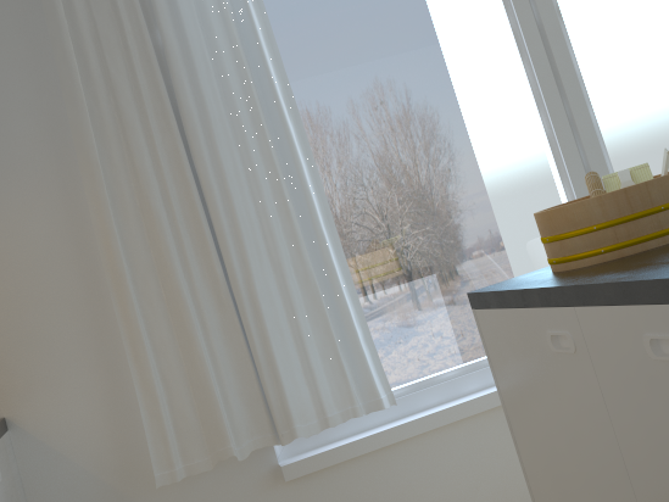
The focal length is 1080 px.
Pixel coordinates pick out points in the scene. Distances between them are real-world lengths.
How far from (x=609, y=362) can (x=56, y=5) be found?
223 centimetres

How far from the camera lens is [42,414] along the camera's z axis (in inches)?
134

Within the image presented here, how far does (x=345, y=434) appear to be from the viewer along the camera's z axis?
3642 millimetres

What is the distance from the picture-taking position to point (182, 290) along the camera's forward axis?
3.40m

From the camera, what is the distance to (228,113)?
3492 mm

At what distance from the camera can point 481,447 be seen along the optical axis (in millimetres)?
3668

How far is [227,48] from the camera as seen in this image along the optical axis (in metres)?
3.50

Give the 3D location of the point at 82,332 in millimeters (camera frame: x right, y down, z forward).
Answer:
(-790, 250, 3439)

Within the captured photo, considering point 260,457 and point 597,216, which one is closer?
point 597,216

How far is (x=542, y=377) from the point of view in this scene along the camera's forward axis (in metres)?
2.30

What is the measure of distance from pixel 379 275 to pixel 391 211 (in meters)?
0.23

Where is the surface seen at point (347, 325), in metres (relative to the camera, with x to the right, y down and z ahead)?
(0.04, 0.24, 3.51)

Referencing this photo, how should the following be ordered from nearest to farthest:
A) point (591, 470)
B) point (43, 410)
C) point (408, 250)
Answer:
point (591, 470)
point (43, 410)
point (408, 250)

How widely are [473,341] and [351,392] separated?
1.80 ft

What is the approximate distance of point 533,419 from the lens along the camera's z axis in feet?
8.00

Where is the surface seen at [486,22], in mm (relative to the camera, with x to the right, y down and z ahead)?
(556, -831, 3865)

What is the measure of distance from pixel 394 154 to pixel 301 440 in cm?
101

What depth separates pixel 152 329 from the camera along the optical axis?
341 cm

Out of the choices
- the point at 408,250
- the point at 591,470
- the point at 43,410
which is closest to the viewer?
the point at 591,470

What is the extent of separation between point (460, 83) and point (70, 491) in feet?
6.16

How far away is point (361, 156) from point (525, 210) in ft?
2.05

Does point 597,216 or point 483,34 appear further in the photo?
point 483,34

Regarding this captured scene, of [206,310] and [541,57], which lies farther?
[541,57]
